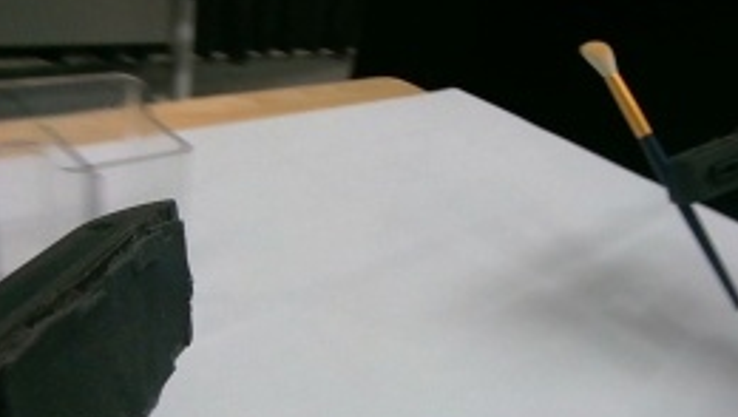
From the camera's point of view, is the spot at column 469, row 285 or the spot at column 134, row 296 farther away? Answer in a sentence. Of the pair the spot at column 134, row 296 and the spot at column 469, row 285, the one farther out is the spot at column 469, row 285.
Let me know the depth of the spot at column 273, row 72. Answer in a sentence. Relative to the camera, the spot at column 273, row 72 sits at a depth of 99.8 inches.
How far away does the spot at column 254, row 41 sit from the point where this was shot? Answer in a sentence. The distance between the lens and the spot at column 254, row 41 is 102.0 inches.
Depth to the spot at column 339, row 256, please. Answer in a sentence. The spot at column 339, row 256 lies at roughly 15.6 inches from the camera.
Report the depth value at the spot at column 713, row 60. Answer in a sentence. The z-distance from the camera to the spot at column 713, row 60 is 43.5 inches.
What's the distance from my viewpoint to the spot at column 668, row 217? Answer in a sentence. The spot at column 668, row 217 has a depth from the camera of 21.4 inches.
Judging from the image, how far is the spot at column 273, row 72 from the spot at column 713, row 60? Answer in a sentence. The spot at column 273, row 72 and the spot at column 713, row 60 sit about 70.2 inches from each other.
Let me check the distance from the spot at column 134, row 296 to the spot at column 339, row 256. Answer in a sentence. distance from the spot at column 134, row 296 to the spot at column 339, row 256 is roughly 12.6 inches
